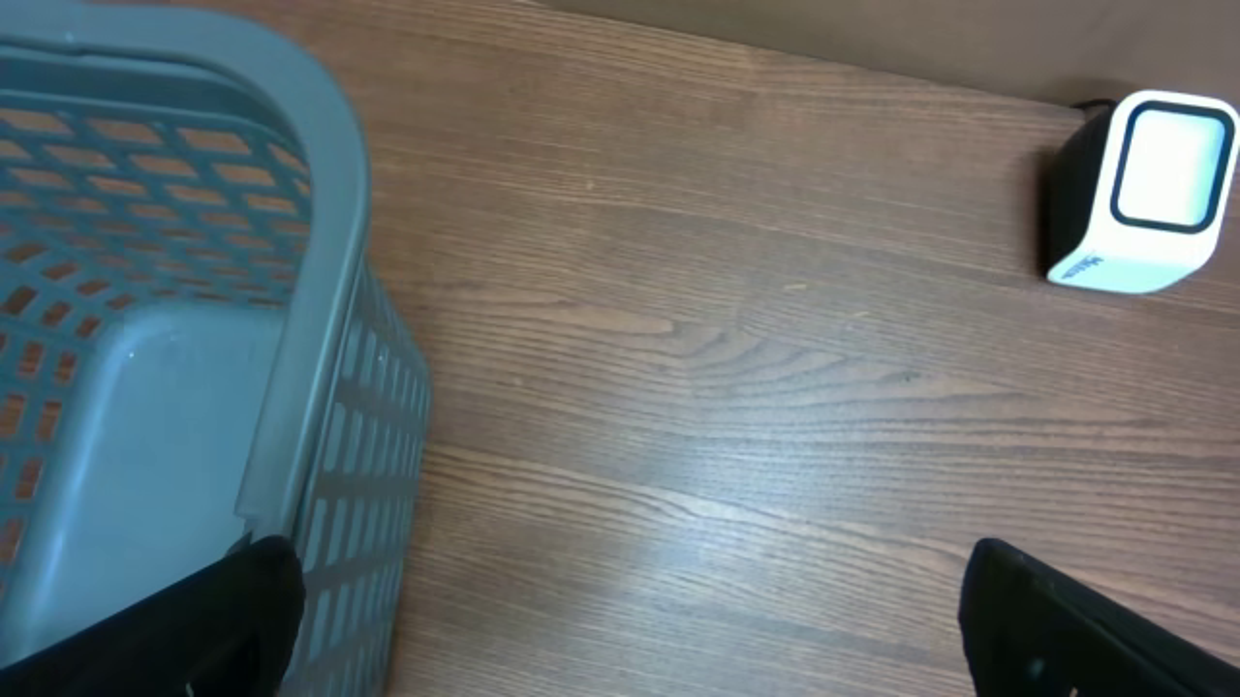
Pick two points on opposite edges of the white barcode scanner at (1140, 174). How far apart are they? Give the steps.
Physical size ≈ 14.0 cm
Opposite edges: (1124, 291), (1152, 92)
Size in pixels = √((1152 − 1124)² + (291 − 92)²) = 201 px
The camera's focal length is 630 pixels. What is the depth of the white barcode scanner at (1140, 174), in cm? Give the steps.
Distance from the camera = focal length × physical size ÷ size in pixels = 630 × 14.0 ÷ 201 = 43.9 cm
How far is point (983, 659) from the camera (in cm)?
8.3
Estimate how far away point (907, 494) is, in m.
0.45
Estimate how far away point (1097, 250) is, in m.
0.44
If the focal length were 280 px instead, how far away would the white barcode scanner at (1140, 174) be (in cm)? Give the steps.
Distance from the camera = focal length × physical size ÷ size in pixels = 280 × 14.0 ÷ 201 = 19.5 cm
